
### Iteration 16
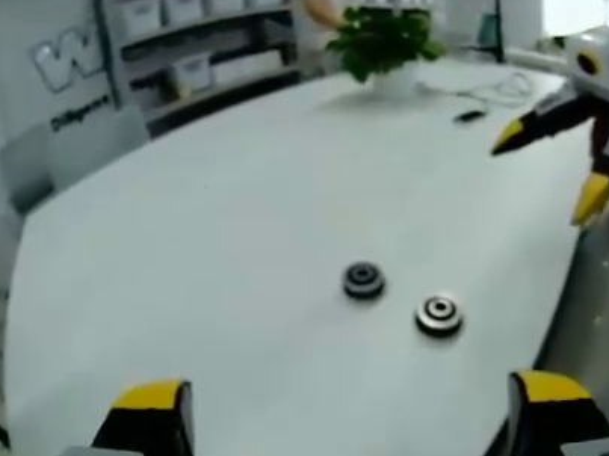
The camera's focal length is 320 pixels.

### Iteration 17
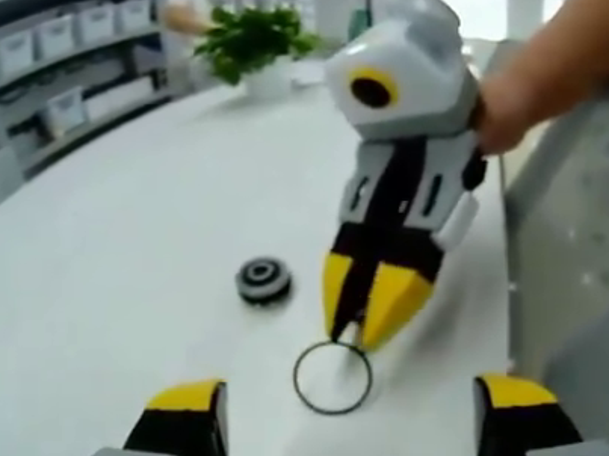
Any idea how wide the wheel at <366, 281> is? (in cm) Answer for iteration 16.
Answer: About 4.0cm.
